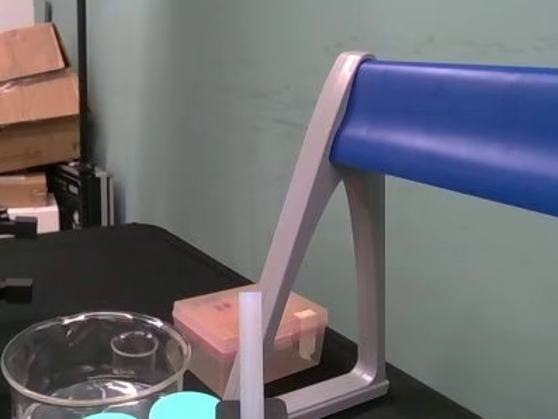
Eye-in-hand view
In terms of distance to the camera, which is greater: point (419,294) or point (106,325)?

point (419,294)

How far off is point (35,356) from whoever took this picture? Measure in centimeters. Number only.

28.9

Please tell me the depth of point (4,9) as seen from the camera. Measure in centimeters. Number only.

238.5

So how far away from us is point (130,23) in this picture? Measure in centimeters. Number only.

156.7

